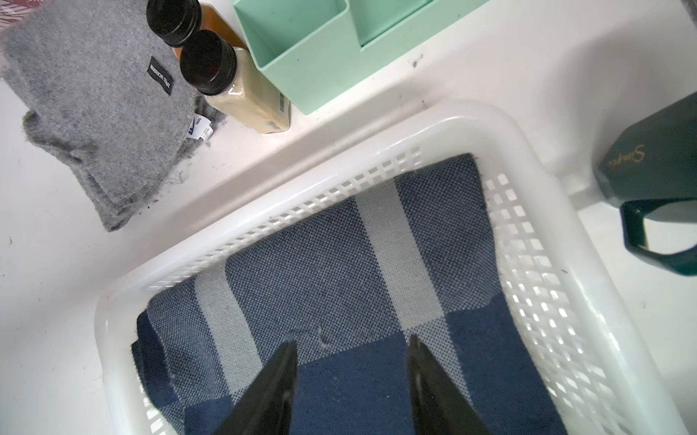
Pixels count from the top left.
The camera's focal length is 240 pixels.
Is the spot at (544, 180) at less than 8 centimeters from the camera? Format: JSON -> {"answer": false}
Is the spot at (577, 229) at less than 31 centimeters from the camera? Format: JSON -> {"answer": true}
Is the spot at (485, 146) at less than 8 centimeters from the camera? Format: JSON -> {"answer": false}
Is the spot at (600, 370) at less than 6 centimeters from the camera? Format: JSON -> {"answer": false}
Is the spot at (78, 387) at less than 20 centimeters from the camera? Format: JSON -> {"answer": false}
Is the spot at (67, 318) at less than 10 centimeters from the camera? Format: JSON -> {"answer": false}
